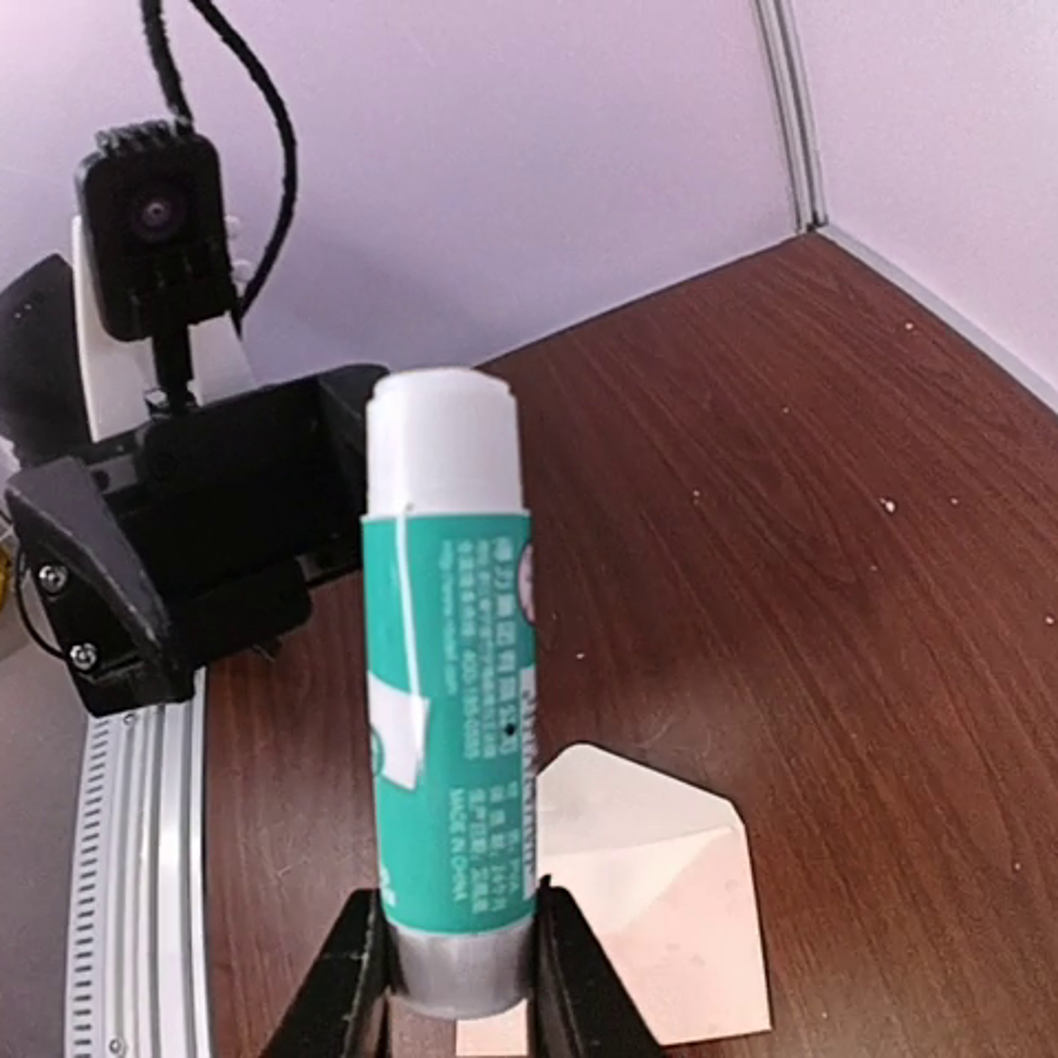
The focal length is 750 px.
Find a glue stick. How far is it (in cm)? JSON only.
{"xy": [450, 660], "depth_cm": 7.6}
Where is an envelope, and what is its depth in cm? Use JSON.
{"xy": [646, 849], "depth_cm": 36.9}
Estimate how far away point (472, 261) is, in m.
0.73
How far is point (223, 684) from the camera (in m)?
0.57
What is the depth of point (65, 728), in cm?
60.3
